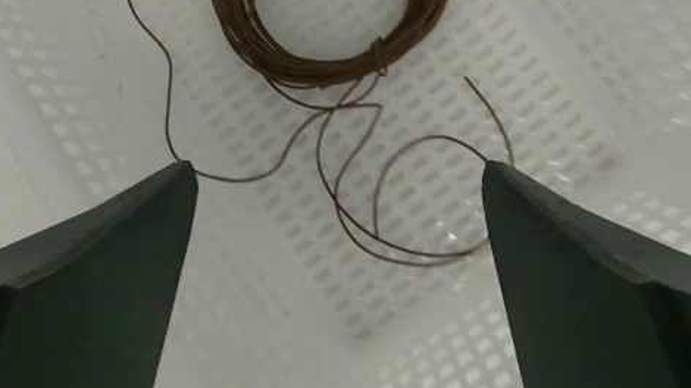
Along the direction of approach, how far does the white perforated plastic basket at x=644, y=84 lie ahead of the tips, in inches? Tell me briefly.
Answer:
3.8 inches or so.
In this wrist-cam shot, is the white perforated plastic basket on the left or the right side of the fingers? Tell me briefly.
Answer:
Right, no doubt.
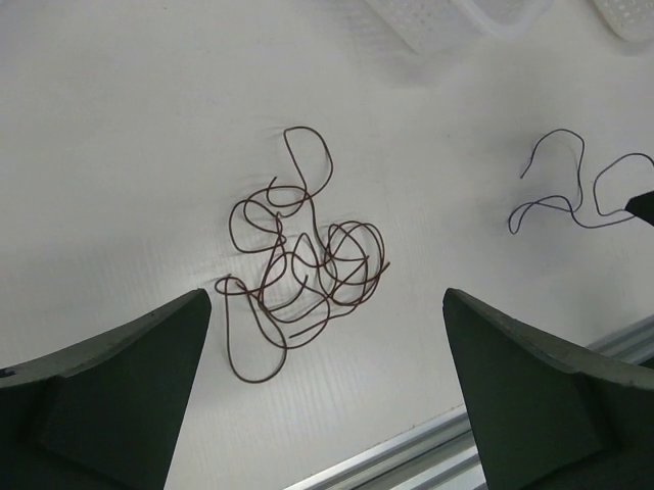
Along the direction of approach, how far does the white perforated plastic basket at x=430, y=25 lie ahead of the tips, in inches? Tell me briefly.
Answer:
10.8 inches or so.
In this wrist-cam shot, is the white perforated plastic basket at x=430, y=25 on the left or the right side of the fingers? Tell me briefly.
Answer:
Right, no doubt.
